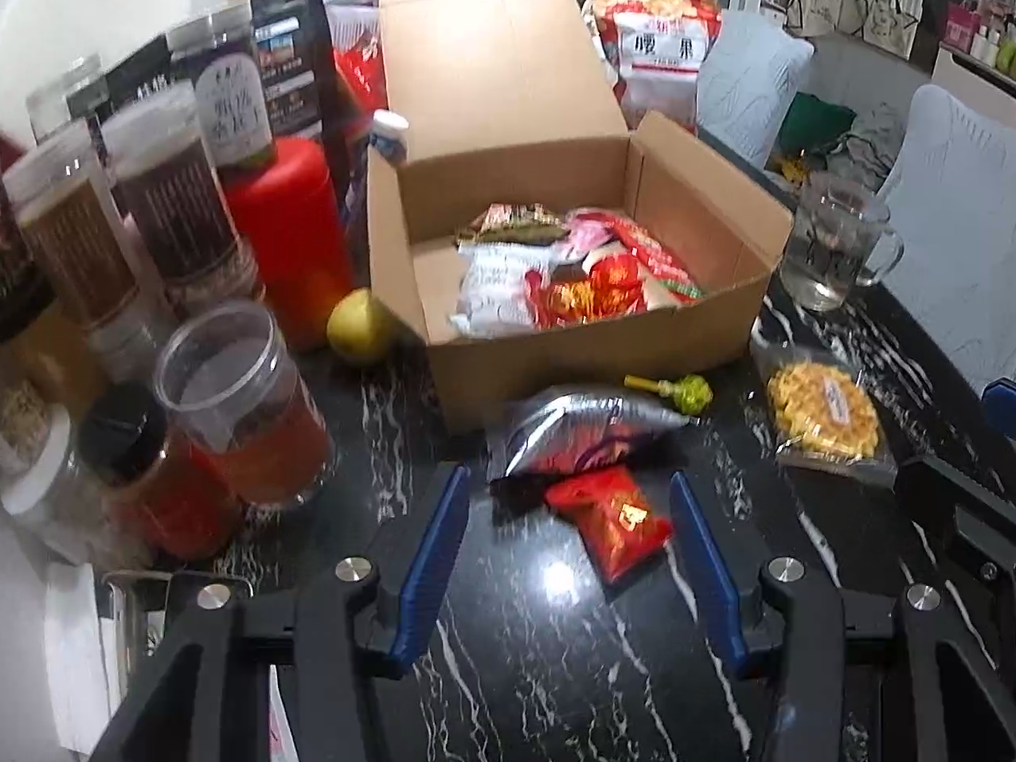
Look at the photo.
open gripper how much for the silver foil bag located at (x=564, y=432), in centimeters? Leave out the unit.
5.0
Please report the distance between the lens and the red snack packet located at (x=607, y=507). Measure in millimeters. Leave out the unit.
254
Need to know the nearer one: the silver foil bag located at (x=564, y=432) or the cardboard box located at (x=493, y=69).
silver foil bag
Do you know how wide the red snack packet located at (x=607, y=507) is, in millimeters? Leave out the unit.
41
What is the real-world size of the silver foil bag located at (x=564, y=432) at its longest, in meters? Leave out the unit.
0.124
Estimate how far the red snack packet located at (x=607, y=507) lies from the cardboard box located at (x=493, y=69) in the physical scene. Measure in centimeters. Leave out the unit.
42.2
